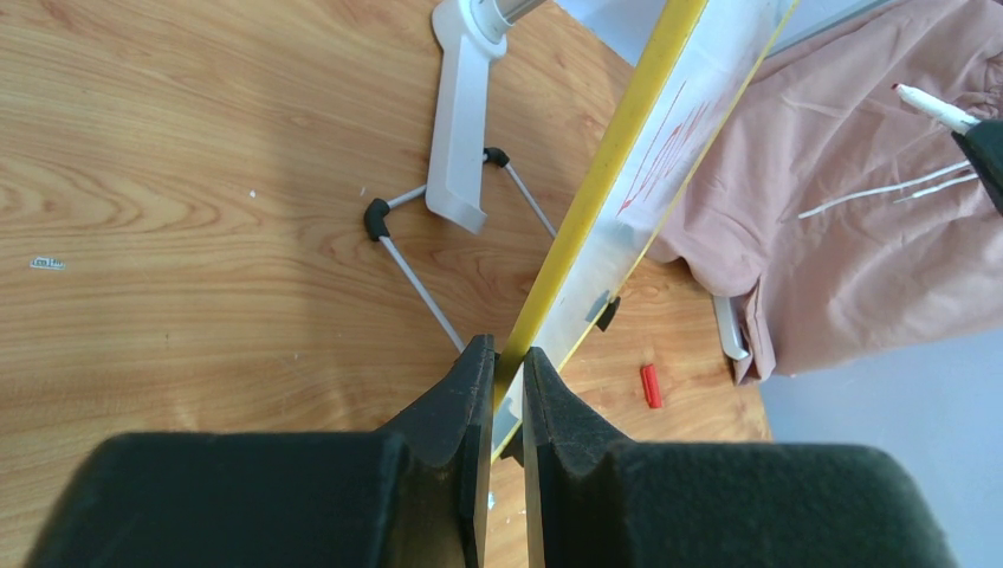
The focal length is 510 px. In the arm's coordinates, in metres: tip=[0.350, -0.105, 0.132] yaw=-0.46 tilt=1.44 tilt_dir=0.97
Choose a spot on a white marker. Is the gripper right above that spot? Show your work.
White marker: pixel (952, 117)
Spot straight below the gripper: (301, 422)
Offset right in the picture ≈ 0.213 m
Offset up in the picture ≈ 0.171 m
Picture right, in the arm's axes = (cos(yaw), sin(yaw)) = (cos(-0.46), sin(-0.46)) = (0.896, -0.444)
Picture up, in the arm's axes = (-sin(yaw), cos(yaw)) = (0.444, 0.896)
Move = offset right × picture right + offset up × picture up = 0.213 × (0.896, -0.444) + 0.171 × (0.444, 0.896) = (0.267, 0.059) m
New position = tip + move = (0.350, -0.105) + (0.267, 0.059) = (0.617, -0.046) m
Length of the move = √(0.267² + 0.059²) = 0.273 m
Lined up (within 0.02 m)? 0.273 ≥ 0.02, so no
